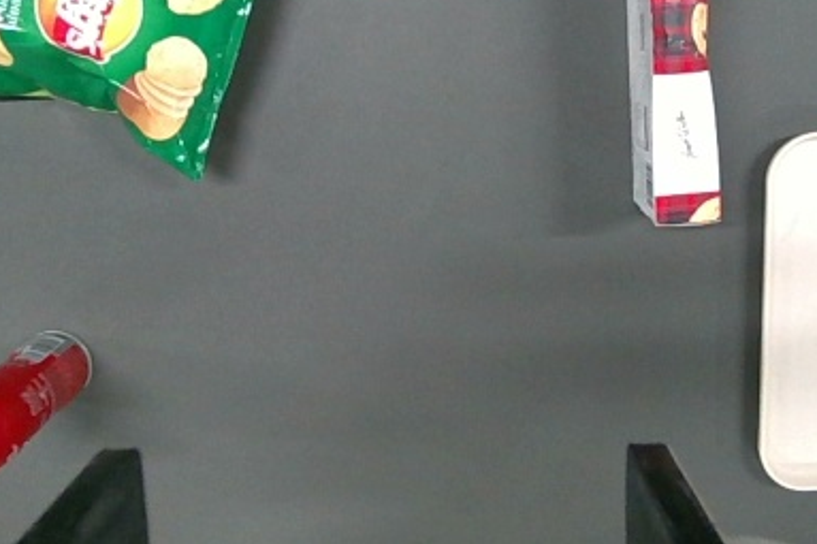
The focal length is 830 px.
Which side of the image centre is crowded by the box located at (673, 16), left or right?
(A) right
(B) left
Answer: A
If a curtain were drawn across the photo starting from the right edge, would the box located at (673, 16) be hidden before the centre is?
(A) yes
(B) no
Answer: A
